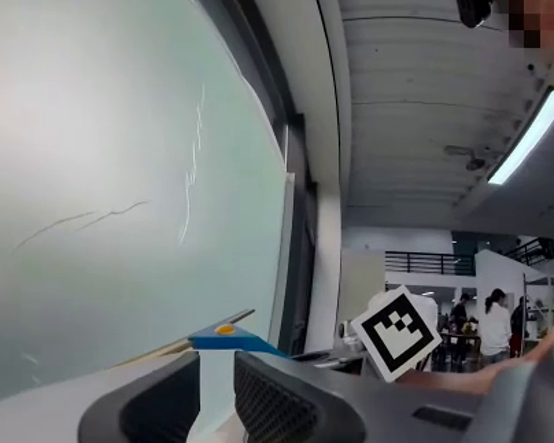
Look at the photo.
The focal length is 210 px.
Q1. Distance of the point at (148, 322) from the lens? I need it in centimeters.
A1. Roughly 27.4 centimeters.

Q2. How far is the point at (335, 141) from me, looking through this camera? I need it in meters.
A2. Roughly 1.845 meters.

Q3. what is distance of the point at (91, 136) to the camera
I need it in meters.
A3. Roughly 0.199 meters.

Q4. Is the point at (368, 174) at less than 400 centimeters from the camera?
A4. Yes.

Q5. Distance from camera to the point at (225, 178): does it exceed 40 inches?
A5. No.

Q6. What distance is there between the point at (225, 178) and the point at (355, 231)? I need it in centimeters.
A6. Roughly 370.4 centimeters.

